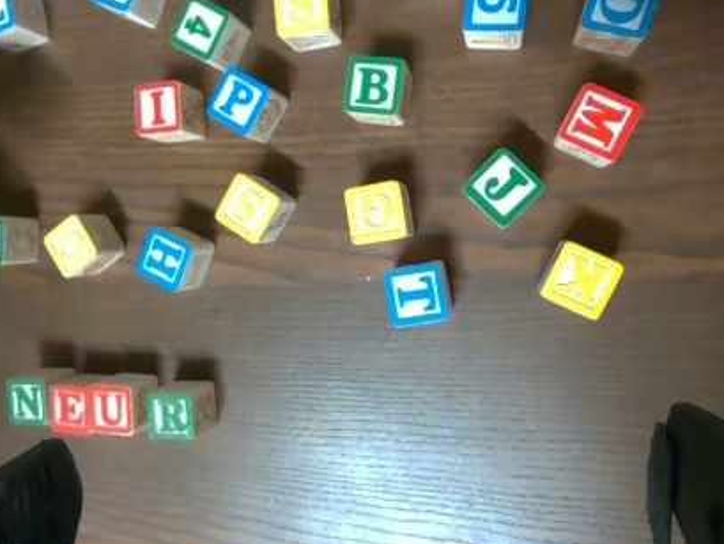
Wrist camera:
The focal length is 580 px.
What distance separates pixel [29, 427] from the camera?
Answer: 15.9 inches
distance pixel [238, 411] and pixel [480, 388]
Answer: 6.0 inches
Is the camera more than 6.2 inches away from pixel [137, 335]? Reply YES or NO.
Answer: YES
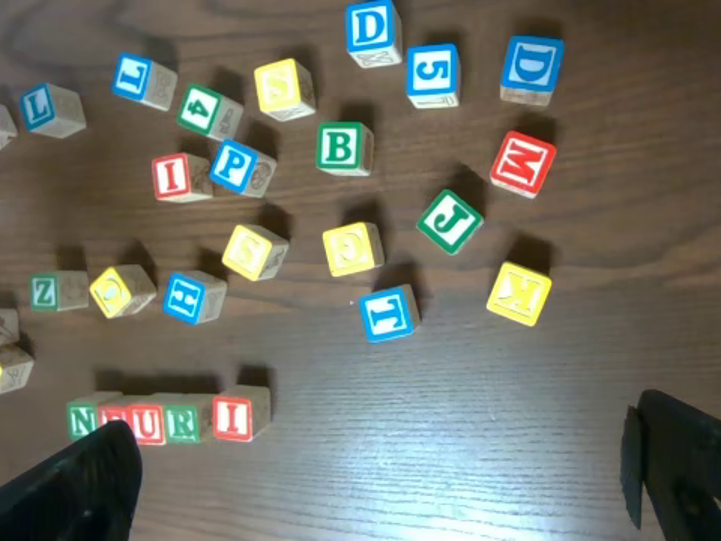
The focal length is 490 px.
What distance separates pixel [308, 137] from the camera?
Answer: 13.8 inches
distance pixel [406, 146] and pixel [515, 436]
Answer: 8.2 inches
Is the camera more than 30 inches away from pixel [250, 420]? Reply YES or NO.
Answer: NO
